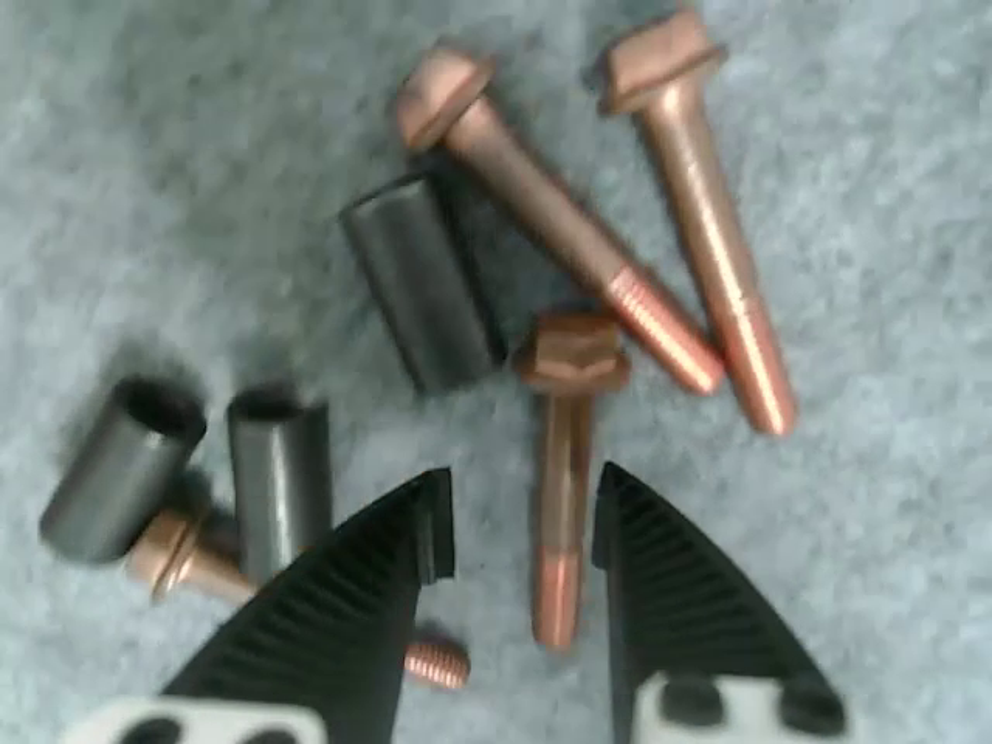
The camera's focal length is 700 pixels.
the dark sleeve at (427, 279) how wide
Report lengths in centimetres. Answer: approximately 1.7 centimetres
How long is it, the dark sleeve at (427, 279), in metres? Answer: approximately 0.035 metres
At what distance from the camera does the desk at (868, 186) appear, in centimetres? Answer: approximately 12.2 centimetres
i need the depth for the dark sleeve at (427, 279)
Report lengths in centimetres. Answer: approximately 11.5 centimetres
